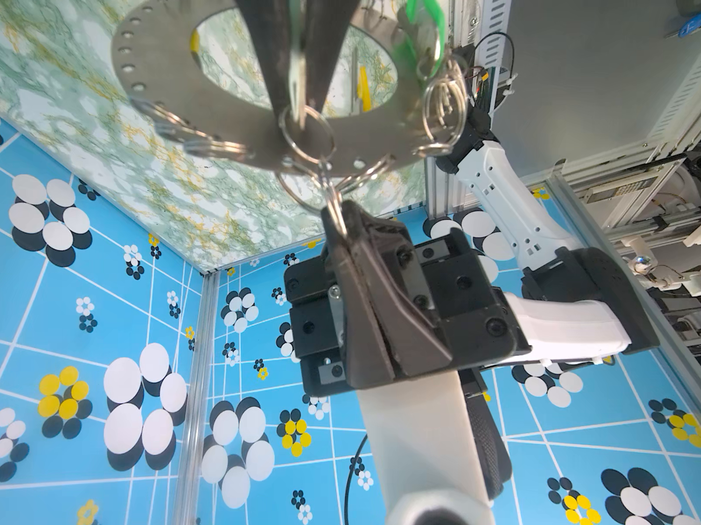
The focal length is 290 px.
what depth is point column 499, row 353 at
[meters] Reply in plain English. The distance from the camera to point column 499, row 353 is 0.130 metres.
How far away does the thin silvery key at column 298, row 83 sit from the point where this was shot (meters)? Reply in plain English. The image puts the thin silvery key at column 298, row 83 at a depth of 0.075 metres.
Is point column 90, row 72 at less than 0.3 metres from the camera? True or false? False.
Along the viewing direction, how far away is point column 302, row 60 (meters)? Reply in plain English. The z-distance from the camera to point column 302, row 60 is 0.068 metres.
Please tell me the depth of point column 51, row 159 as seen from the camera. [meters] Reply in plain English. The image puts point column 51, row 159 at a depth of 0.535 metres.
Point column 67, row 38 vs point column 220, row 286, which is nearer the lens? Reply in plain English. Measured from the camera, the closer of point column 67, row 38 and point column 220, row 286 is point column 67, row 38.
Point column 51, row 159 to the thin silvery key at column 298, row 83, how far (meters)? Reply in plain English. Point column 51, row 159 and the thin silvery key at column 298, row 83 sit about 0.785 metres from each other.
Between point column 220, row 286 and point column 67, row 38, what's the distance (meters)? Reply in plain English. From point column 220, row 286 to point column 67, row 38 it is 0.698 metres.
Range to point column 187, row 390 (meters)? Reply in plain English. The z-distance from the camera to point column 187, row 390 is 0.769 metres.
